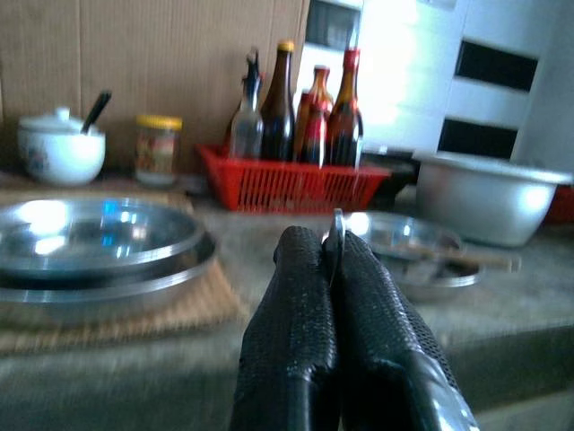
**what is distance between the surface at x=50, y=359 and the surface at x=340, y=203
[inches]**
19.4in

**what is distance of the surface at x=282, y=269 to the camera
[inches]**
Somewhere near 3.0in.

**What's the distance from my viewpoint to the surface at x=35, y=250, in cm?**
That's 27.4cm.

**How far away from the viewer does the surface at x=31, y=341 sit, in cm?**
It's about 20.5cm away.

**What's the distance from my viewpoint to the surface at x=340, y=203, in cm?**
The surface at x=340, y=203 sits about 63.1cm away.

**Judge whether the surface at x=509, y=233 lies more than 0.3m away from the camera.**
yes

